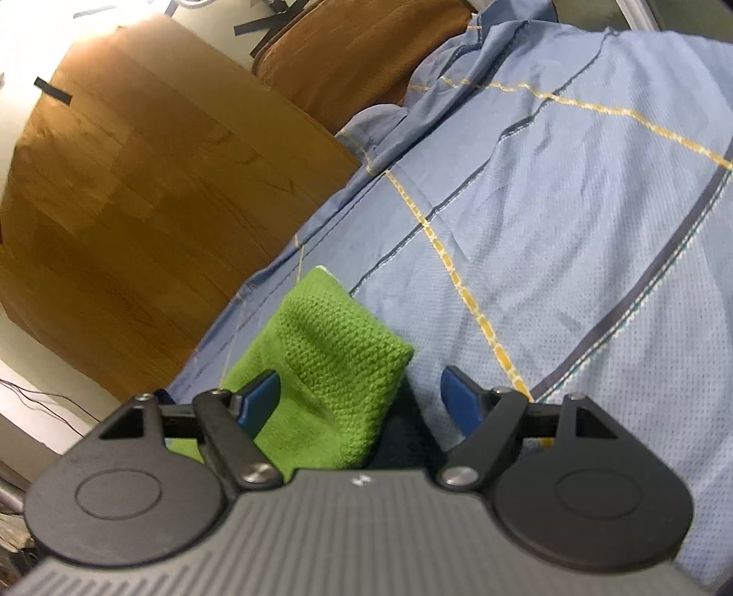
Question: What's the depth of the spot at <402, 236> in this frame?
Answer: 25.8 cm

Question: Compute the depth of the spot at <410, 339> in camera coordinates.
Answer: 18.9 cm

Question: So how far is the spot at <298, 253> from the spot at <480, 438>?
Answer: 41.0 cm

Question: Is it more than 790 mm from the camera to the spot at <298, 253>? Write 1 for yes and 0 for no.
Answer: 0

